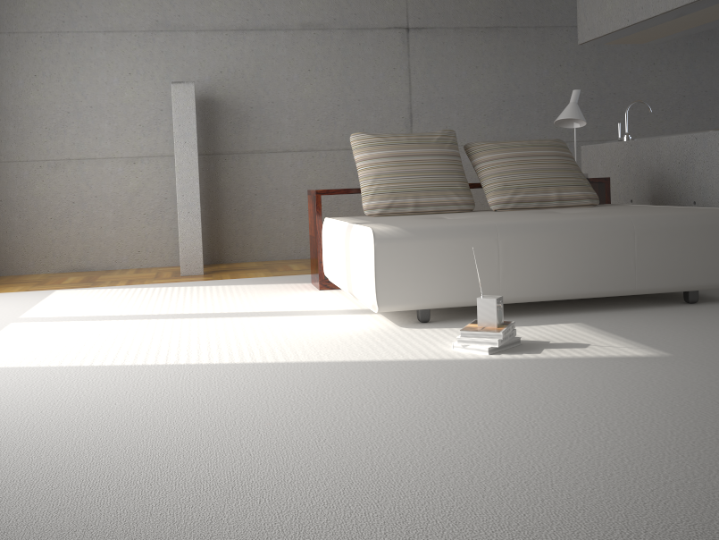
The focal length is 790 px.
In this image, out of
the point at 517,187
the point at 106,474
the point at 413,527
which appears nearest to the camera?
the point at 413,527

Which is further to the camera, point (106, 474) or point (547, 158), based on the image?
point (547, 158)

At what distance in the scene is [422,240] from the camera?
410 cm

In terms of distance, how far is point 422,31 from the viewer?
316 inches

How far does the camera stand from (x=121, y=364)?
349cm

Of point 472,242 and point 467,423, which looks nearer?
point 467,423

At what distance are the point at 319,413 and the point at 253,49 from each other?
5.77 meters

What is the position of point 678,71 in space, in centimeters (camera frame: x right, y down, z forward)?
(347, -217, 864)

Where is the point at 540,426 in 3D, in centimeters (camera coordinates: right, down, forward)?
(55, 47, 247)

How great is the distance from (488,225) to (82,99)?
4853 mm

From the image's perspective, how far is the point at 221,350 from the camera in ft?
12.2

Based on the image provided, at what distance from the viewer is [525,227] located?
13.9 feet

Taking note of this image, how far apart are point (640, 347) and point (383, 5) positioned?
17.9 feet

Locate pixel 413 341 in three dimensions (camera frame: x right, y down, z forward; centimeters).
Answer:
(25, 34, 376)

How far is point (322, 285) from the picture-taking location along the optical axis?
5645 mm

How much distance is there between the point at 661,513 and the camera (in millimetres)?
1831

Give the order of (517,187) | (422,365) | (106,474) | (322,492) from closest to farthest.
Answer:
(322,492)
(106,474)
(422,365)
(517,187)

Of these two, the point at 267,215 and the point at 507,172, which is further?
the point at 267,215

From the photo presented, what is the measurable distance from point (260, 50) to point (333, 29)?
78 cm

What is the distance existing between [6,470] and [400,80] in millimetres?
6495

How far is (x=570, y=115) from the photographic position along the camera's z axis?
603 cm

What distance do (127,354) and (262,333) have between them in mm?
722

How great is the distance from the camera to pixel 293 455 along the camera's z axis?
7.44 feet
